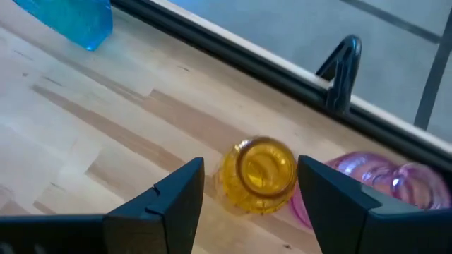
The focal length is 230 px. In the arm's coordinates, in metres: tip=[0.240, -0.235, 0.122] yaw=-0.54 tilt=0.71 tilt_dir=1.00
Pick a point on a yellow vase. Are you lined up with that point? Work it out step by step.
Yellow vase: pixel (260, 169)
Going straight down, the gripper lands at: (245, 177)
Error right in the image ~ 0.009 m
Error up in the image ~ 0.005 m
Image right, in the arm's axes = (cos(yaw), sin(yaw)) = (cos(-0.54), sin(-0.54)) = (0.858, -0.514)
Image up, in the arm's axes = (-sin(yaw), cos(yaw)) = (0.514, 0.858)
Move = error right * image right + error up * image up = 0.009 * (0.858, -0.514) + 0.005 * (0.514, 0.858) = (0.010, 0.000) m
Goal = tip + move = (0.240, -0.235) + (0.010, 0.000) = (0.250, -0.235) m
Length of the move = sqrt(0.010**2 + 0.000**2) = 0.010 m
Lined up (within 0.02 m)? 0.010 < 0.02, so yes
